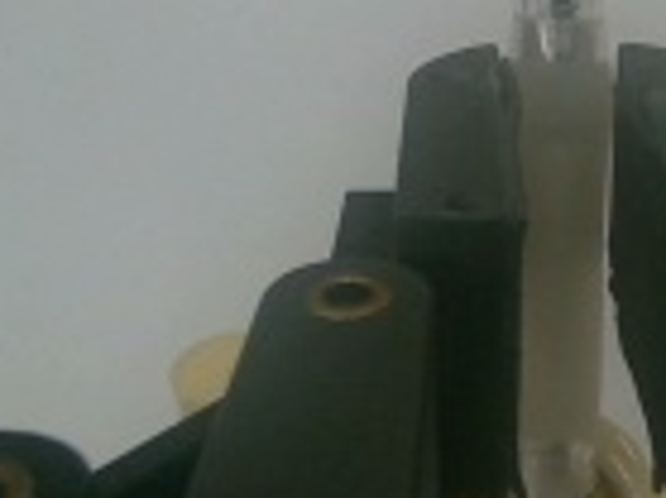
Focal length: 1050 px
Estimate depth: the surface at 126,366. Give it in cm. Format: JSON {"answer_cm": 26.9}
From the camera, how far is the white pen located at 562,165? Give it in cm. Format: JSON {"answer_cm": 9.9}
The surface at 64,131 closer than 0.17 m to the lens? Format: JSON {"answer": false}
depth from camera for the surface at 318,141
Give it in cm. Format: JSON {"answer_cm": 28.2}
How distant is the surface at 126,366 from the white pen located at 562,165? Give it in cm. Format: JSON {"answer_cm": 18.7}
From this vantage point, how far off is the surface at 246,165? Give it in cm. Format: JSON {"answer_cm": 28.5}
